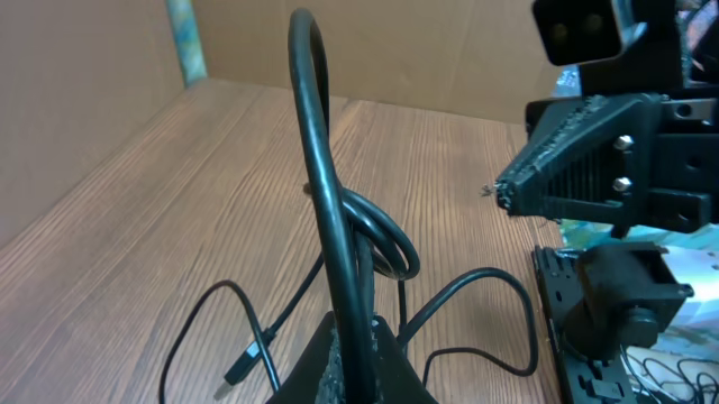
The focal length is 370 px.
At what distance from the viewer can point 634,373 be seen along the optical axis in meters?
0.416

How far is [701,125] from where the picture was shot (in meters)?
0.168

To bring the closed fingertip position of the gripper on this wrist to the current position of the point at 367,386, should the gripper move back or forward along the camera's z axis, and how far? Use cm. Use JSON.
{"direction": "back", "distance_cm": 2.4}

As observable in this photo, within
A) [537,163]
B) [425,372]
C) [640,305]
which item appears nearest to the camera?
[537,163]

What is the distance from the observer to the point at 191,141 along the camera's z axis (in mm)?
705

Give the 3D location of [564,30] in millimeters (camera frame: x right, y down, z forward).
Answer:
(111, -93, 197)

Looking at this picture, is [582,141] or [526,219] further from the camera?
[526,219]

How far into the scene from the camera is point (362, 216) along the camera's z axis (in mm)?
103

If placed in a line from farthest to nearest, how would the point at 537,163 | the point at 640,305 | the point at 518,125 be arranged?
1. the point at 518,125
2. the point at 640,305
3. the point at 537,163

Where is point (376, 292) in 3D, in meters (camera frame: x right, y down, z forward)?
(0.022, 0.121, 0.491)

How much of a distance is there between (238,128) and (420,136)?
38.0cm

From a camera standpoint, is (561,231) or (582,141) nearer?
(582,141)

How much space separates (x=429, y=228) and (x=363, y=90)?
1.391ft

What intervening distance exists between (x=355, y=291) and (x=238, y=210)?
21.33 inches

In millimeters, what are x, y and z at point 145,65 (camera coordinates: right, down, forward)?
(-424, -270, 713)

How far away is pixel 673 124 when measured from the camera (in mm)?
175

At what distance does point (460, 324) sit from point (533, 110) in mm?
323

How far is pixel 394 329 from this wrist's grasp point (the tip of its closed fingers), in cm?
38.4

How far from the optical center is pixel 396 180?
66.9 cm

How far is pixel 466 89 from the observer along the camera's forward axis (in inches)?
32.25

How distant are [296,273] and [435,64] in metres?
0.553

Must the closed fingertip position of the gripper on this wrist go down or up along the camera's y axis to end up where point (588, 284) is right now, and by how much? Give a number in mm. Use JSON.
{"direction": "down", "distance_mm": 49}

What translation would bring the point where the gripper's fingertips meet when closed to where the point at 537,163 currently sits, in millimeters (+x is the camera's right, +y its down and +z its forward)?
(83, -52, 73)

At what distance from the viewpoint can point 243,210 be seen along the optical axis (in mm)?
583

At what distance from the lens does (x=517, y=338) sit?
45.9 cm

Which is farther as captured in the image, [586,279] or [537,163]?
[586,279]

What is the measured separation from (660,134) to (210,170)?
630mm
